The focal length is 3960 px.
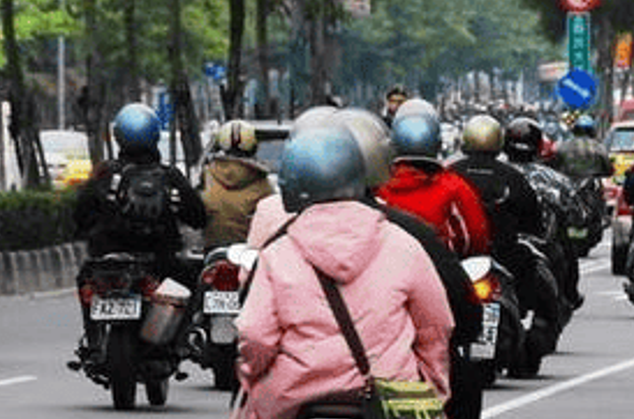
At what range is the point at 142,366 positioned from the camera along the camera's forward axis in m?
23.0

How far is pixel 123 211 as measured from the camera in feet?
75.5

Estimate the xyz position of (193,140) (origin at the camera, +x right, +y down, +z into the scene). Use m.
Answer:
(-1.70, -0.96, 54.59)

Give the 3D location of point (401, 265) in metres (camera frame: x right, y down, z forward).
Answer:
(0.23, 0.15, 10.71)

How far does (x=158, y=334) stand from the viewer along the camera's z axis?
2298 centimetres

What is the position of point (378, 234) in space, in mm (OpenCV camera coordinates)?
(166, 69, 10708)

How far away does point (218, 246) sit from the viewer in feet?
78.2

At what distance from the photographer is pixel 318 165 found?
35.3 ft

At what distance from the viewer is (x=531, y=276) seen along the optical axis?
2390 centimetres

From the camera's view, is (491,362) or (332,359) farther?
(491,362)

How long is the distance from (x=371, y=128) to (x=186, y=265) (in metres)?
10.1

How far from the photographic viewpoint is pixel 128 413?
23.0 metres

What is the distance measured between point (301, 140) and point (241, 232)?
1324 centimetres

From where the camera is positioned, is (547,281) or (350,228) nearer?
(350,228)

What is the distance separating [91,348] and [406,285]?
1257 centimetres

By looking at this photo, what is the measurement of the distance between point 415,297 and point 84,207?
12.5m

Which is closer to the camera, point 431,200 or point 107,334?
point 431,200

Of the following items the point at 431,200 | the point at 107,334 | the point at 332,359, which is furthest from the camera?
the point at 107,334

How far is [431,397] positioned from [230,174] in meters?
13.7

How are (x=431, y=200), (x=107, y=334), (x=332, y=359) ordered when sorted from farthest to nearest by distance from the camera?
(x=107, y=334), (x=431, y=200), (x=332, y=359)

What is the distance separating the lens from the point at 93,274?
22982mm

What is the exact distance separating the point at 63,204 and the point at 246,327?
98.6 feet

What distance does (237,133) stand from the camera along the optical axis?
24.5 m
